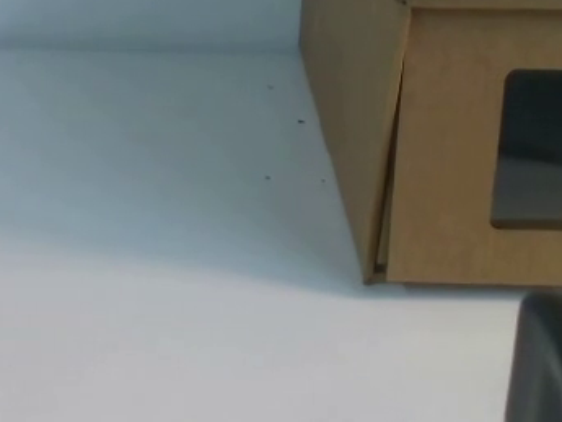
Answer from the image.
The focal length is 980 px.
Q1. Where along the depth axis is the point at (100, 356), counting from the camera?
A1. 15.3 inches

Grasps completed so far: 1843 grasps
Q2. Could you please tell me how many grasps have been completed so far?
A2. 1843 grasps

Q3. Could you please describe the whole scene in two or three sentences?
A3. A brown, box-like object with a dark rounded-corner opening or panel stands at the upper right on a plain white surface. The surface is mostly empty, with a bluish shadow across its upper part and a few small dark specks. Part of a dark object shows at the lower right edge.

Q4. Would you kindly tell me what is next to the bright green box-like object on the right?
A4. That box-like object is brown, not green.

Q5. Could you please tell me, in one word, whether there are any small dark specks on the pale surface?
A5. Yes

